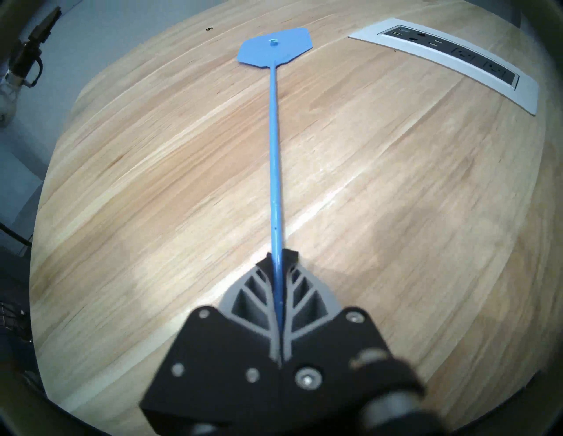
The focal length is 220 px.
The blue fly swatter at (275, 151) is at a depth of 16.2 centimetres.
Looking through the camera, the bug at (208, 29) is about 43.3 centimetres away.
Between the silver power-outlet panel at (450, 58) and pixel (398, 347), the one that lies farther from the camera is the silver power-outlet panel at (450, 58).
Pixel (419, 332) has a depth from the camera of 8.8 centimetres.
The actual distance between the bug at (208, 29) and the blue fly swatter at (275, 151) is close to 49.5 centimetres.
The range from the camera to pixel (254, 282) is 9.8 centimetres.
